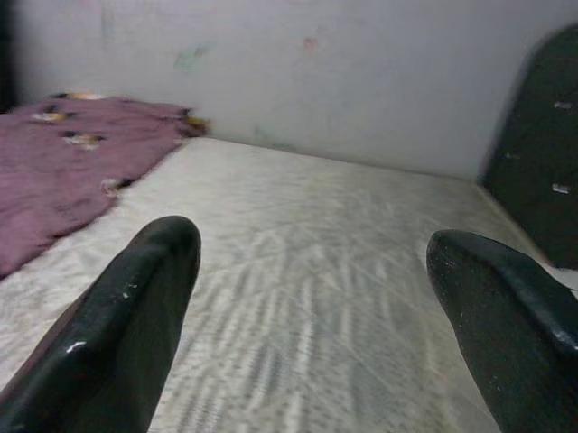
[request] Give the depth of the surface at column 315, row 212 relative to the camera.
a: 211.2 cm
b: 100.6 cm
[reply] b: 100.6 cm
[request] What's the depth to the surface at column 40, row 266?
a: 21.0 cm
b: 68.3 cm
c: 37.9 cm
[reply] b: 68.3 cm
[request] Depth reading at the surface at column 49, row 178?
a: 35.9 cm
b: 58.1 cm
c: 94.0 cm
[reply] c: 94.0 cm
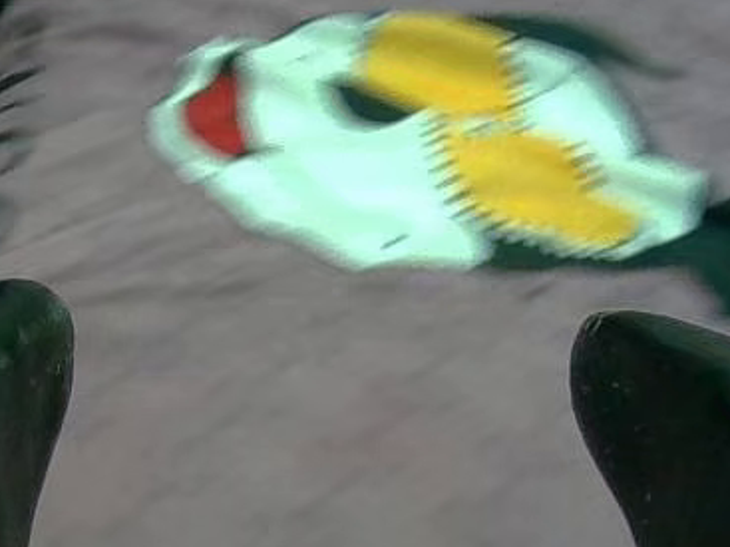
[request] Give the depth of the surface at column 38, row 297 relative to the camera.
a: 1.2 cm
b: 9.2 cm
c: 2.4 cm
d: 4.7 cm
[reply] b: 9.2 cm
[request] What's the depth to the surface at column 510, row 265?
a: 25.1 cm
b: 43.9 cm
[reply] a: 25.1 cm
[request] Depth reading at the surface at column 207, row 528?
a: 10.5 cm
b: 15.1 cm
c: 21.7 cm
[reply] b: 15.1 cm
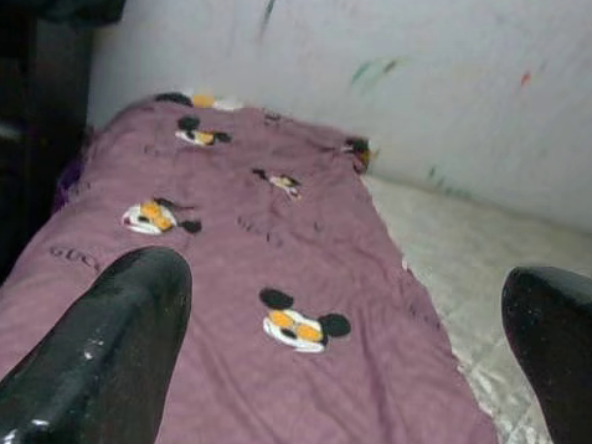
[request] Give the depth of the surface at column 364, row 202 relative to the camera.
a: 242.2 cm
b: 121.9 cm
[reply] b: 121.9 cm
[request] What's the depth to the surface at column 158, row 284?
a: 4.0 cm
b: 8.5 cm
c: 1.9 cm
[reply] b: 8.5 cm
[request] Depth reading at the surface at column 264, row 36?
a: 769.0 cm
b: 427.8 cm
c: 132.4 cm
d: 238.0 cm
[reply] c: 132.4 cm
